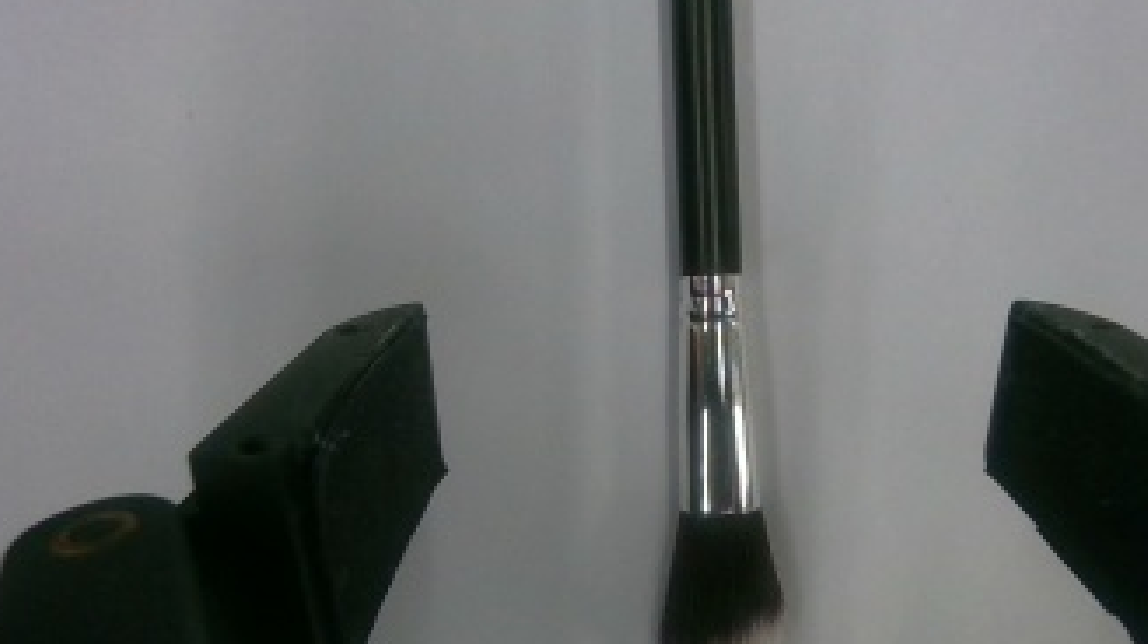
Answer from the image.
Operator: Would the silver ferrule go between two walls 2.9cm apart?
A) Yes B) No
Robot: A)
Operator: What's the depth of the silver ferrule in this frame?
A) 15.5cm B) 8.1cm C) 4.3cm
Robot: A)
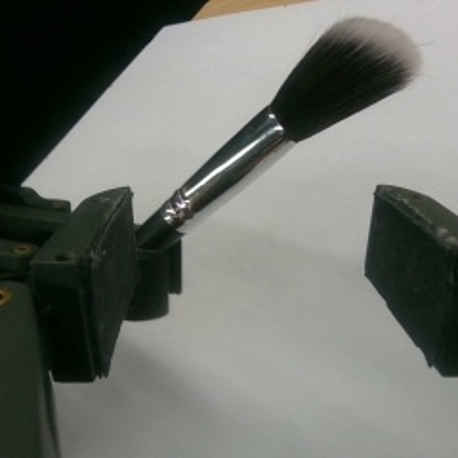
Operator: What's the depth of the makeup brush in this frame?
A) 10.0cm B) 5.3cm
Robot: A)
